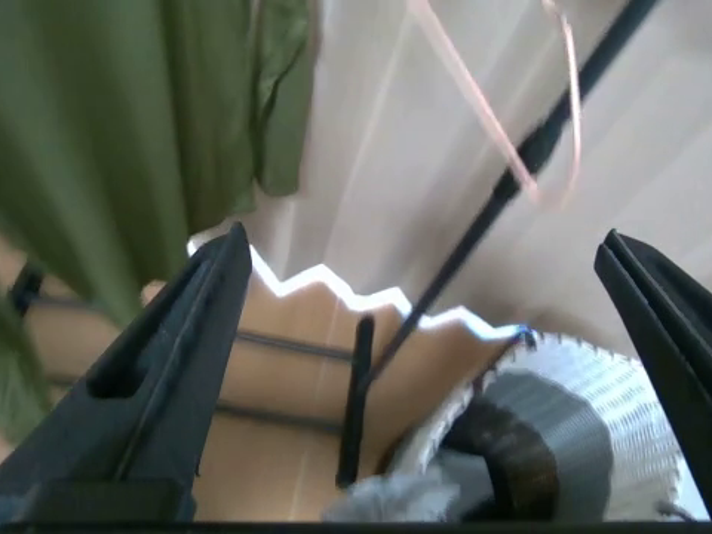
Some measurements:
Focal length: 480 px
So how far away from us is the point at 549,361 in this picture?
approx. 81.4 cm
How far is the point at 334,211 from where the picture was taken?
approx. 95.4 cm
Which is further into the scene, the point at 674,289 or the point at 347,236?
the point at 347,236
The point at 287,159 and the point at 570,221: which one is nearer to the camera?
the point at 287,159
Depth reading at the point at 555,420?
approx. 91.7 cm
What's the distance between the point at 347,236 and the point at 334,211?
approx. 9.0 cm
